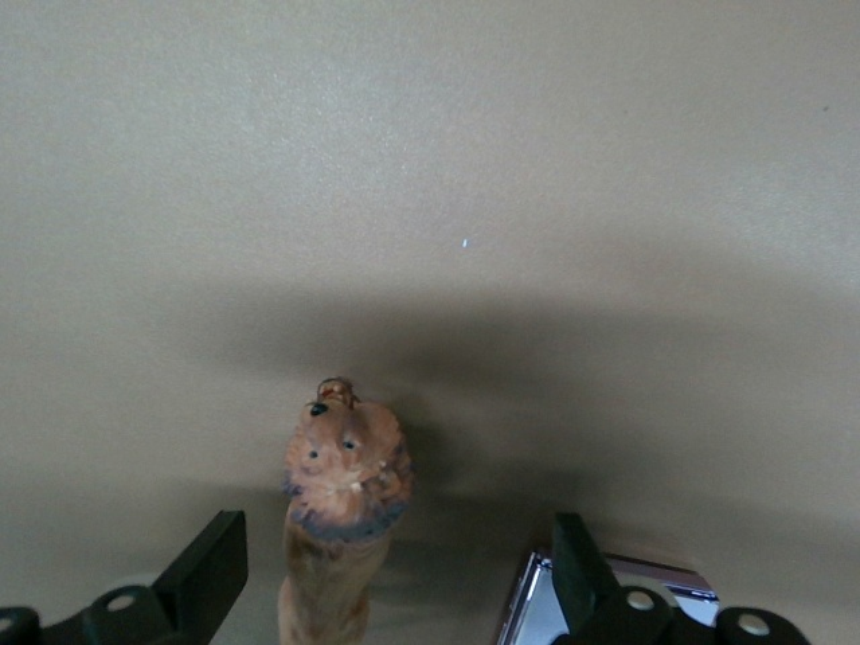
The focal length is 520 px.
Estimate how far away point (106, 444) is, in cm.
18.3
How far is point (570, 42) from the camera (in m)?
0.168
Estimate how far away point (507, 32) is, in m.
0.166
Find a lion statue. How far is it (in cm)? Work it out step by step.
Location: (343, 499)
Endpoints: (288, 510), (402, 515)
Apparent size = √((402 - 288)² + (515 - 510)²) = 114 px
Actual size ≈ 2.7 cm
Depth = focal length · actual size / apparent size = 520 · 2.7 / 114 = 12.3 cm
